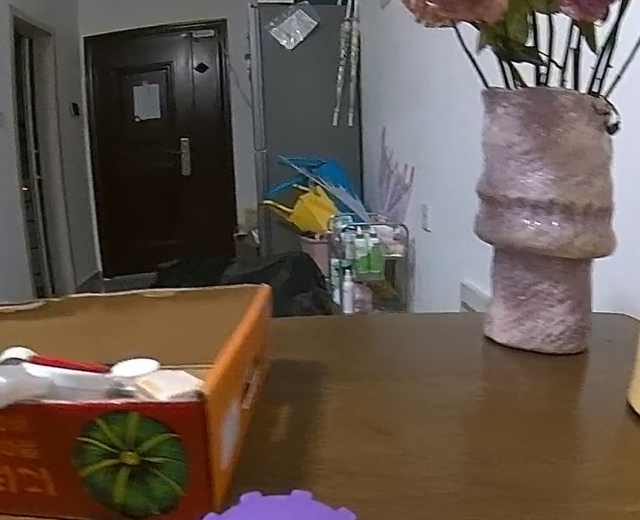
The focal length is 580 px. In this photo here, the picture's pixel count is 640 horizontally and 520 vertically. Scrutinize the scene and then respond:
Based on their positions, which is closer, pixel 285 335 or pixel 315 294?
pixel 285 335

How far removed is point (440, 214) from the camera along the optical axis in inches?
68.54

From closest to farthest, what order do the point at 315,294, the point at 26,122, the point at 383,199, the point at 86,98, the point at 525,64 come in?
1. the point at 525,64
2. the point at 315,294
3. the point at 383,199
4. the point at 26,122
5. the point at 86,98

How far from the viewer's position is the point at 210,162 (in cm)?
466.4

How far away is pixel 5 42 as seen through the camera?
299.1 centimetres

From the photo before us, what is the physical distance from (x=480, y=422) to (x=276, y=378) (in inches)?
6.55

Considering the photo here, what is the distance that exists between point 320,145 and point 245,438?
109.88 inches

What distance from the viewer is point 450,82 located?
1587 millimetres

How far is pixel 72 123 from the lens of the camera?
425.3 centimetres

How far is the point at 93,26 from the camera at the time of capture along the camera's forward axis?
4340 millimetres

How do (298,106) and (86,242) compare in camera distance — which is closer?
(298,106)

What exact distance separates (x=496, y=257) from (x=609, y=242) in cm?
11.2

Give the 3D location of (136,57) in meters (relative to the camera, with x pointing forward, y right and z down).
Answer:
(4.438, -1.436, -1.742)

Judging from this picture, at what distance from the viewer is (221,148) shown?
15.306ft

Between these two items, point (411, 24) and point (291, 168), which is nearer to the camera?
point (411, 24)

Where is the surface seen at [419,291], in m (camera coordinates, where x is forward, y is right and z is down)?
(1.999, 0.341, 0.104)

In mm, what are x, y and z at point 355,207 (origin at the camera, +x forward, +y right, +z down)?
(2328, 143, -212)

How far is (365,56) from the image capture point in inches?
111.13

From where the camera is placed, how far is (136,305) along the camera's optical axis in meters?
0.467

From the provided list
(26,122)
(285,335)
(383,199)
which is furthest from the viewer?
(26,122)

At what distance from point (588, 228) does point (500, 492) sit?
28.0 cm

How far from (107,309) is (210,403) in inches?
10.23

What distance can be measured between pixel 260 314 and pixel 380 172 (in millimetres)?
2259
